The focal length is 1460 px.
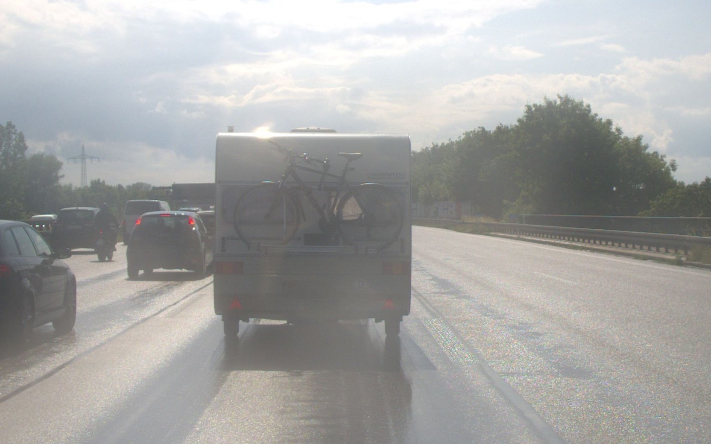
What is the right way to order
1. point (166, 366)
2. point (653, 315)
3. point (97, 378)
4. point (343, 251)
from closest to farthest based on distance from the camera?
point (97, 378) → point (166, 366) → point (343, 251) → point (653, 315)

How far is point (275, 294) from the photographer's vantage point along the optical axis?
15515 mm

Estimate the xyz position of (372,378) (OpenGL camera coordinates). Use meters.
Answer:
(0.18, -1.66, -15.62)

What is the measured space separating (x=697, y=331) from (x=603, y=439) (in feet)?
29.6

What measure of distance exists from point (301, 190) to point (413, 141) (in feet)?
4.57

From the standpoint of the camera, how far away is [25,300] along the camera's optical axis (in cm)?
1492

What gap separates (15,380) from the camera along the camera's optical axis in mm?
12793

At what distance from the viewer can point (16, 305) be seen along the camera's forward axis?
581 inches

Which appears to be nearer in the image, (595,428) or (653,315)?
(595,428)

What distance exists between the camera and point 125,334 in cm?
1752

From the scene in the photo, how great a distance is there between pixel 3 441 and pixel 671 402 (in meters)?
5.16

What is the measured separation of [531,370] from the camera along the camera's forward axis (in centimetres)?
1363

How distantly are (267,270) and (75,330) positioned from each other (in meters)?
3.38

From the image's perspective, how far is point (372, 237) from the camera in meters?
15.6

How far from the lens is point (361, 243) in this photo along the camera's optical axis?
1515 cm

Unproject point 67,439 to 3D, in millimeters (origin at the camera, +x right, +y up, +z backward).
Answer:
(-1903, -1424, -9624)

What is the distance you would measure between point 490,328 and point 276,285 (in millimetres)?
4151

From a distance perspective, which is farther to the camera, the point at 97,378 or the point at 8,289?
the point at 8,289

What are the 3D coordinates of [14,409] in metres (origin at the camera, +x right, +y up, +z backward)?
(-2.54, -1.39, -10.85)

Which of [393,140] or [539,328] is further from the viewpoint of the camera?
[539,328]

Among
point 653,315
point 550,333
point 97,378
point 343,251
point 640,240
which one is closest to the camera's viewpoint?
point 97,378

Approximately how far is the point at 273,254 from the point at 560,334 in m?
4.48

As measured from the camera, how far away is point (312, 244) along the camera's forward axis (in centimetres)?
1552
